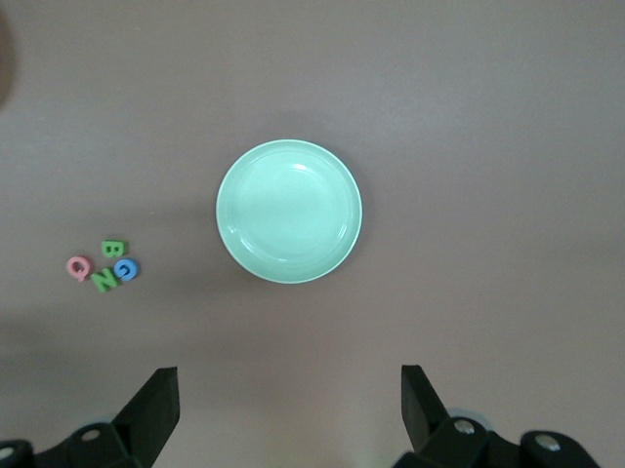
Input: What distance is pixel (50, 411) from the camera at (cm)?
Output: ~61.0 cm.
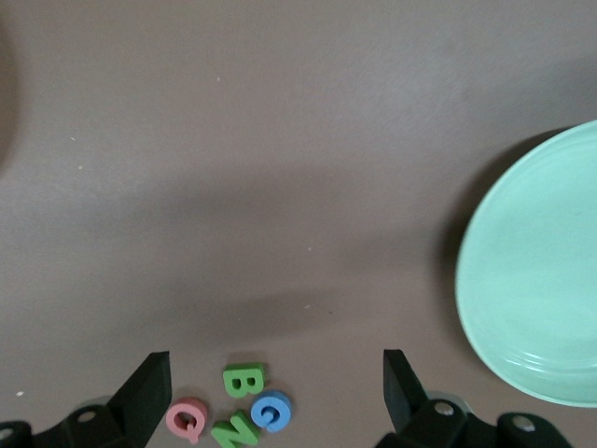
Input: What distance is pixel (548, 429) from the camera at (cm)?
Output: ~9.3 cm.
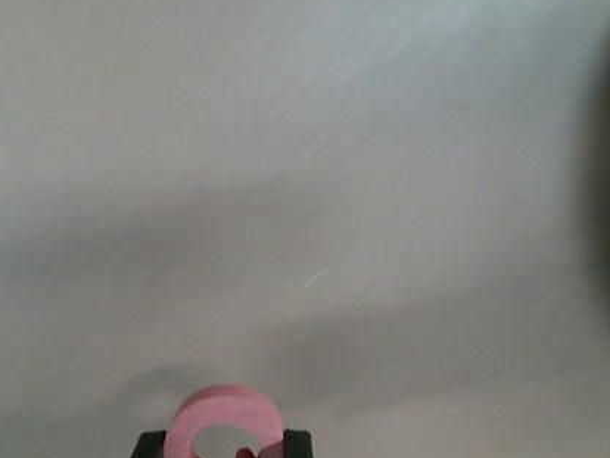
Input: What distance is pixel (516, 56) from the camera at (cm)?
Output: ~19.3 cm.
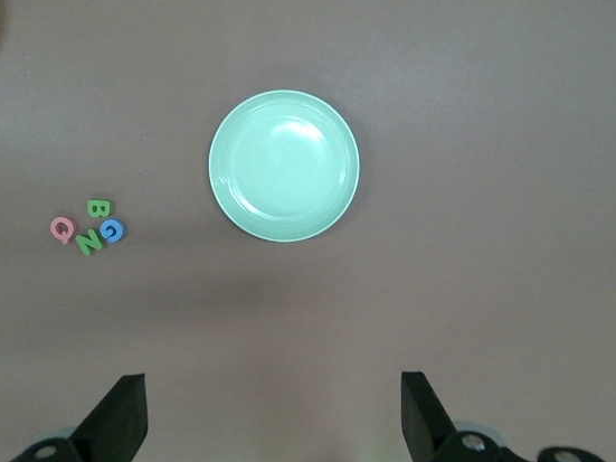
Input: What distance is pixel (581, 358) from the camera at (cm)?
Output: ~64.2 cm.
